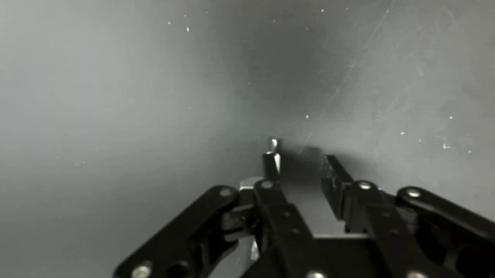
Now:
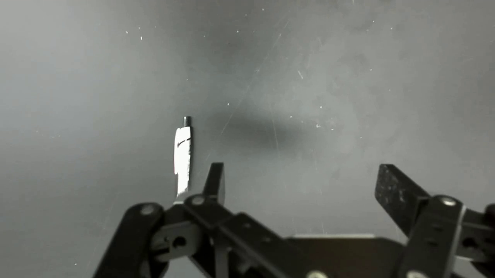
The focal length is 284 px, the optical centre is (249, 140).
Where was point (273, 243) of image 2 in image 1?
on the gripper
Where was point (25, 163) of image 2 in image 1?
[45, 198]
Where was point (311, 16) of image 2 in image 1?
out of view
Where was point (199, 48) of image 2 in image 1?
[267, 38]
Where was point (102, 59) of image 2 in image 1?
[138, 61]
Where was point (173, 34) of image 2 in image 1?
[231, 22]
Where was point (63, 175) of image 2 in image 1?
[89, 214]
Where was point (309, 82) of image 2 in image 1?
[432, 80]
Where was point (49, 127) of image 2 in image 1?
[73, 152]
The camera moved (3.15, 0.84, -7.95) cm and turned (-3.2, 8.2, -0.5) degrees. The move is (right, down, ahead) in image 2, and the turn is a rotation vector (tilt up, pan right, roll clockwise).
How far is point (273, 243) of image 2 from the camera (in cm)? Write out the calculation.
Match in image 1: it moves with the camera, so can't triangulate
Depth by eye ~ 8.4 cm
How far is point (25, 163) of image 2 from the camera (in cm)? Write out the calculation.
Match in image 1: (45, 198)
Lens distortion: small
Without the rotation = (45, 198) rotated by (3.2, -8.2, 0.5) degrees = (-22, 186)
Shift in x = -22 - 25 = -47 px
Pixels from centre = -22 - 249 = -271 px
Depth = (focal length * move right - pixels from centre * move ahead) / shift = (284 * 3.15 - (-271) * (-7.95)) / (-47) = (894.6 - 2154.45) / (-47) = -1259.85 / (-47) = 26.8 cm
